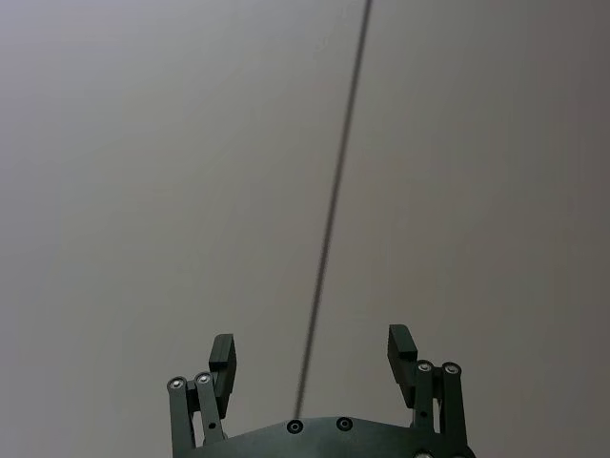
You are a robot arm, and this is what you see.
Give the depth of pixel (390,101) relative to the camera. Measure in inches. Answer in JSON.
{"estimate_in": 13.8}

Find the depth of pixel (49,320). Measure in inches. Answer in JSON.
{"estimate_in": 14.2}

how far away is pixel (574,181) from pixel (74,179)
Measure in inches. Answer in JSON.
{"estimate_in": 18.6}

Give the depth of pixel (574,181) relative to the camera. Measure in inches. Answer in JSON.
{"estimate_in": 13.7}

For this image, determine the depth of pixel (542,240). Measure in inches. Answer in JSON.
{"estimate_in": 13.7}

